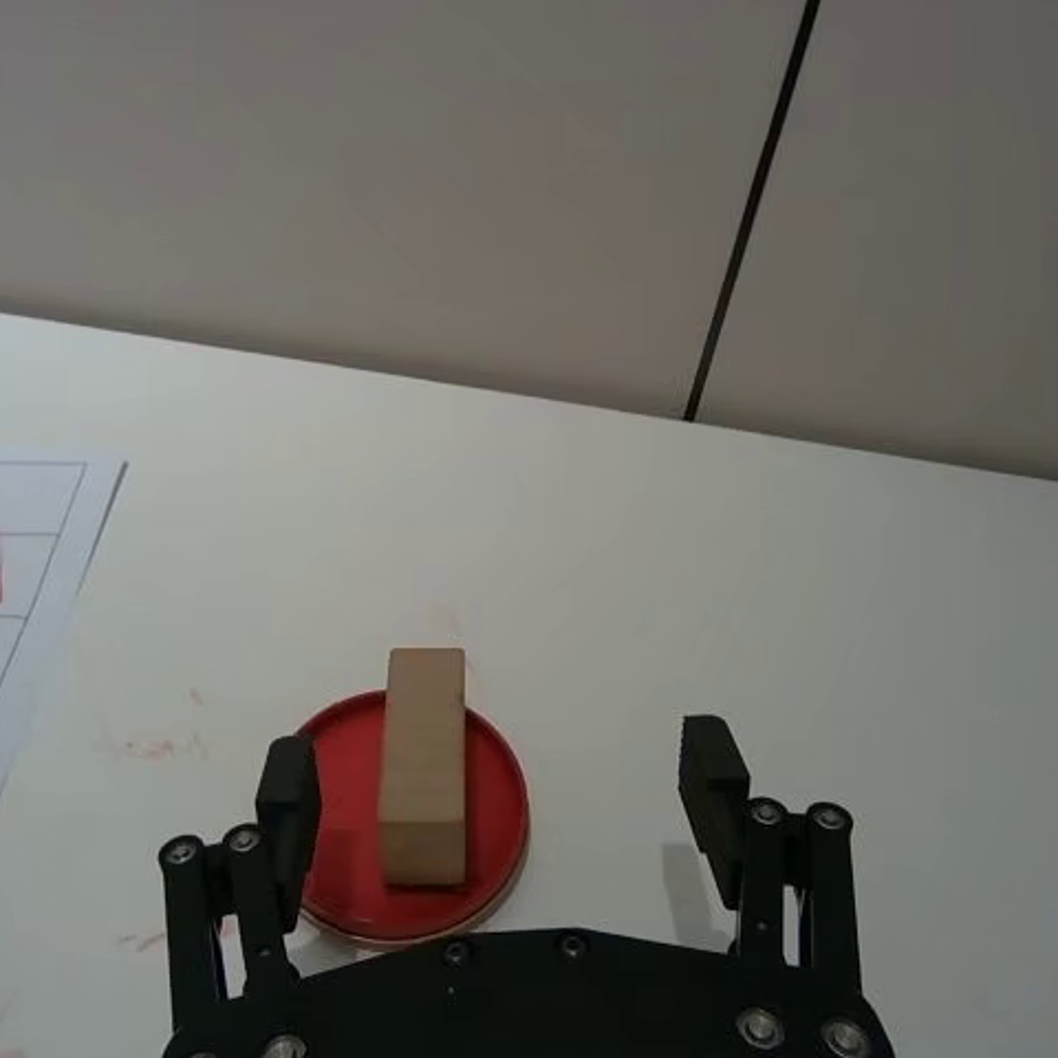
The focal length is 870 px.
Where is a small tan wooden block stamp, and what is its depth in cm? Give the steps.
Pixel: (424, 759)
Edges: (422, 649), (422, 884)
Size in pixels = 884 - 649 = 235 px
Real size ≈ 5.2 cm
Distance = focal length · real size / size in pixels = 870 · 5.2 / 235 = 19.3 cm
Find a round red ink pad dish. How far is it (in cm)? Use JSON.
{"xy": [497, 827], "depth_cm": 20.4}
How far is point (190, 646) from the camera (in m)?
0.247
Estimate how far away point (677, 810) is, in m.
0.224
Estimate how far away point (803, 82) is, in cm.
25.7
